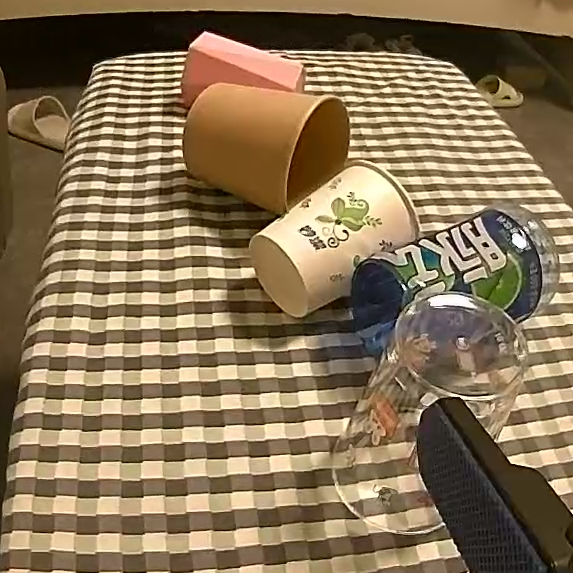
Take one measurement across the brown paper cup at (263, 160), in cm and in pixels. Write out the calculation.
Physical size: about 7.5 cm
Edge pixels: (258, 205), (272, 90)
Size in the image = sqrt((272 - 258)^2 + (205 - 90)^2) = 116 px
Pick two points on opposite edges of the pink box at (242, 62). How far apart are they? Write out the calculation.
Physical size: about 8.7 cm
Edge pixels: (183, 71), (285, 57)
Size in the image = sqrt((285 - 183)^2 + (71 - 57)^2) = 103 px
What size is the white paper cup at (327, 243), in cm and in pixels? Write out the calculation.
Physical size: about 9.6 cm
Edge pixels: (267, 291), (399, 187)
Size in the image = sqrt((399 - 267)^2 + (291 - 187)^2) = 168 px
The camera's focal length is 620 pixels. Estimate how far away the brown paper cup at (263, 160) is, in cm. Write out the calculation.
Depth = focal length * physical size / size in the image = 620 * 7.5 / 116 = 40.1 cm
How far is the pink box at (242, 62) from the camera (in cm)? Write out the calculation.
Depth = focal length * physical size / size in the image = 620 * 8.7 / 103 = 52.4 cm
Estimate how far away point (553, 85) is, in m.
1.73
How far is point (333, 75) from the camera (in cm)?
59.5
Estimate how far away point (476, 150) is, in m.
0.49
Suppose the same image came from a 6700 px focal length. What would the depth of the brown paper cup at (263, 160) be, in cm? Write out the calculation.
Depth = focal length * physical size / size in the image = 6700 * 7.5 / 116 = 433.2 cm
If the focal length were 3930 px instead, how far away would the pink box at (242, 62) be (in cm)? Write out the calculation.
Depth = focal length * physical size / size in the image = 3930 * 8.7 / 103 = 332.0 cm
